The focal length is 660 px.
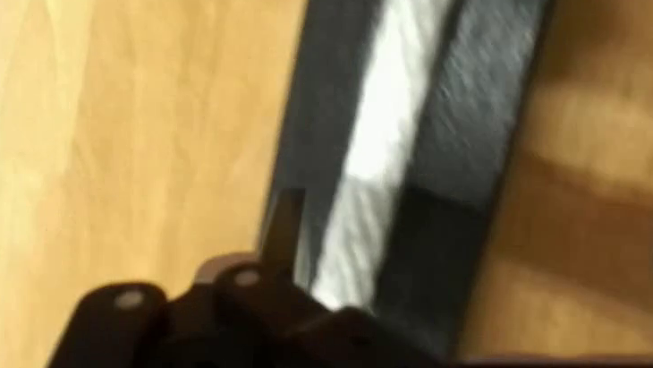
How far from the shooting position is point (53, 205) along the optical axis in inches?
13.25

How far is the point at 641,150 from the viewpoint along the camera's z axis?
0.200 meters

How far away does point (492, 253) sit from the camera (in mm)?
229

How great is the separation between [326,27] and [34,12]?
0.204 metres

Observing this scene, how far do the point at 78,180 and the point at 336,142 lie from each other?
0.609 feet

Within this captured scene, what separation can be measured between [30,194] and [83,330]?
26.6 cm

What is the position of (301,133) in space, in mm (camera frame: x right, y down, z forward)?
(-7, -15, 192)

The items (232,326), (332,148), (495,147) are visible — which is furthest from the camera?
(332,148)

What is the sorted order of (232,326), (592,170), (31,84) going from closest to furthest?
1. (232,326)
2. (592,170)
3. (31,84)

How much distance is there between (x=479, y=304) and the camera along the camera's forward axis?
23.3 cm

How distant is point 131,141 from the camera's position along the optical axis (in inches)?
11.99

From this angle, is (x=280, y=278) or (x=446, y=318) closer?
(x=280, y=278)

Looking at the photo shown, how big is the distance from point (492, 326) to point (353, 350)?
15.5cm

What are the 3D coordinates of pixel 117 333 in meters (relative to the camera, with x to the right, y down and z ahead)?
(-0.031, 0.022, 0.102)

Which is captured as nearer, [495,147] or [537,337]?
[495,147]

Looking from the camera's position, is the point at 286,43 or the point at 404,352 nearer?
the point at 404,352

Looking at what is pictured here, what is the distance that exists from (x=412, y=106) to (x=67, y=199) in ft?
0.718

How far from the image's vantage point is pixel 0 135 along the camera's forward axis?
34.9 cm

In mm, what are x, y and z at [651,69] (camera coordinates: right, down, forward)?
(100, -35, 195)

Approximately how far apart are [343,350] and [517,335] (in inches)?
6.09

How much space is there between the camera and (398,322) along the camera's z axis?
18.4 cm

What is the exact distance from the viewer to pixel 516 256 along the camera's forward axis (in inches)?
8.85

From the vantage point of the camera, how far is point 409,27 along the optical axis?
170 millimetres
